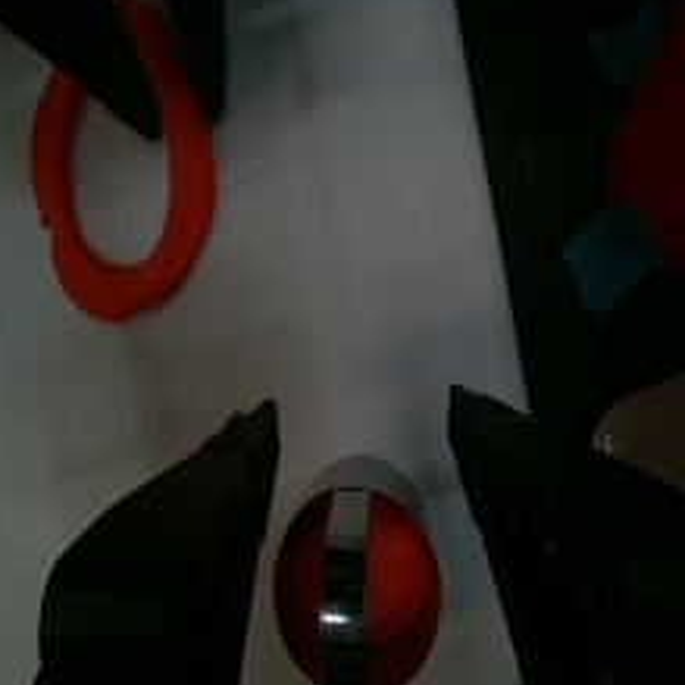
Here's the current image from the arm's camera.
Input: distance camera pixel (667, 214)
Output: 14.1 centimeters
Input: What's the distance to pixel (292, 248) from the camera position?
Output: 19.6 centimeters
Input: depth of pixel (442, 270)
Output: 19.0 centimeters
Input: Compute the norm of the vector from pixel (82, 355) to pixel (442, 270).
Output: 15.2 centimeters
Input: Let me know the depth of pixel (82, 355).
Output: 20.6 centimeters
Input: Distance from pixel (567, 236) to pixel (236, 92)?
Output: 13.7 centimeters
Input: How far from the camera would you say pixel (236, 92) is?
Output: 19.8 centimeters
Input: What's the distance from my viewpoint to pixel (567, 236)?
Output: 18.7 centimeters
